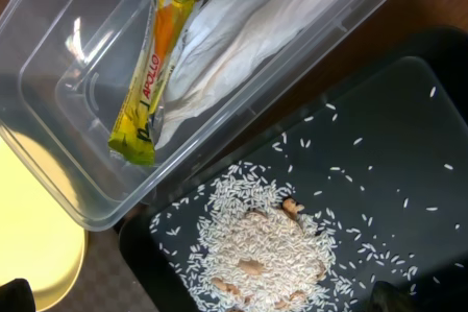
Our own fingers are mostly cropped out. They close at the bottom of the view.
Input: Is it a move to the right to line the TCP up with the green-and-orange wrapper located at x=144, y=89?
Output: no
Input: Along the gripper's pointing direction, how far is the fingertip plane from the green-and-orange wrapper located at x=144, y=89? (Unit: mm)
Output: 175 mm
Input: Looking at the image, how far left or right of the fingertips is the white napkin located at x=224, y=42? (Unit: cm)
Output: 1.9 cm right
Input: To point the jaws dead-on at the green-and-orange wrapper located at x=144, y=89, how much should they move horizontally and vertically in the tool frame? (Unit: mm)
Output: 38 mm left, then 34 mm up
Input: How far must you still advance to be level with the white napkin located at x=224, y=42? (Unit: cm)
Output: 19.0 cm
